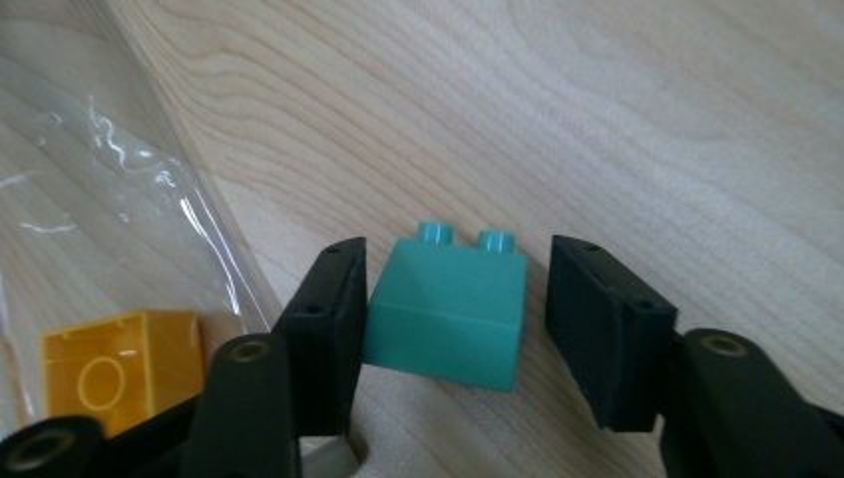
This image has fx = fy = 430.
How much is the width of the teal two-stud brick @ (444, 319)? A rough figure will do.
3 cm.
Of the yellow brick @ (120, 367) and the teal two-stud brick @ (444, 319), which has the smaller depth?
The teal two-stud brick.
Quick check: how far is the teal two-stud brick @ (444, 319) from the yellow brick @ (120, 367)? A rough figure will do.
8 cm.
